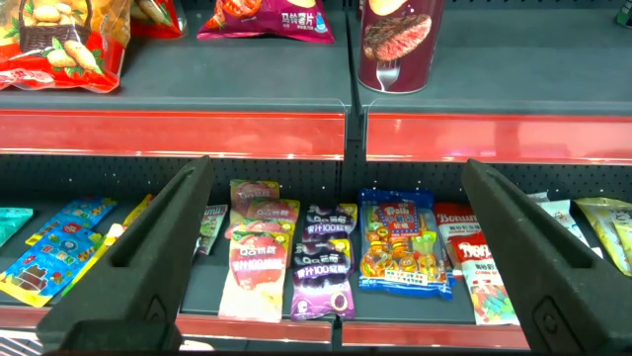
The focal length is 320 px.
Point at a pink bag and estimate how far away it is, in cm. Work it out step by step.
Location: (264, 18)
Edges: (206, 21), (328, 21)
Size in pixels = 328 - 206 = 122 px
Actual size ≈ 14.8 cm
Distance = focal length · actual size / size in pixels = 320 · 14.8 / 122 = 38.8 cm
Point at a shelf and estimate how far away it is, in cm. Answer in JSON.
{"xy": [247, 80], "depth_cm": 30.8}
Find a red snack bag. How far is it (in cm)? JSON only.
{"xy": [59, 40], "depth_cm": 29.0}
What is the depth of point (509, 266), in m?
0.10
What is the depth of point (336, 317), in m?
0.55
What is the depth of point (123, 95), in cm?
29.2
